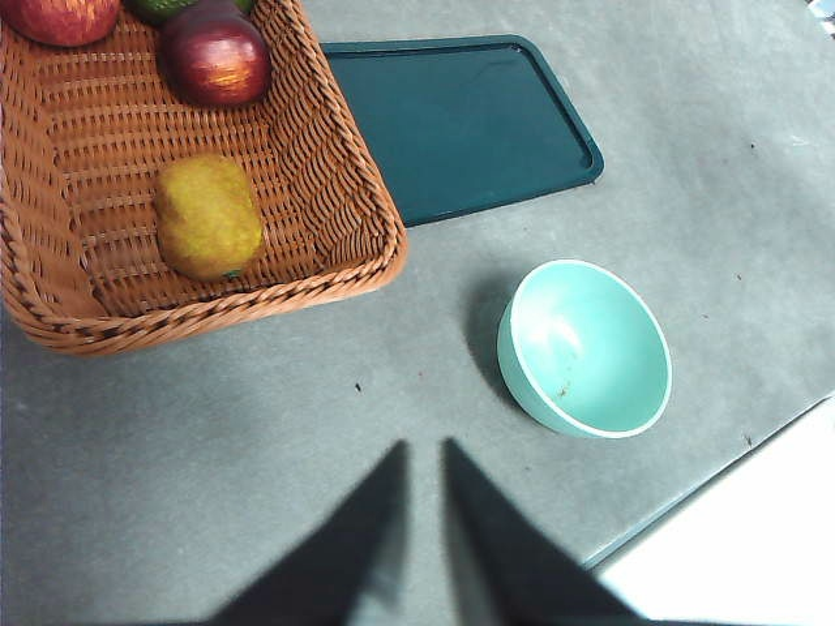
Camera's-eye view: which sideways move, right or left, would risk hitting the apple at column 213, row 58?
Answer:
left
Suppose the apple gets nudged to the left in the picture; would it end up more centred?
Answer:
no
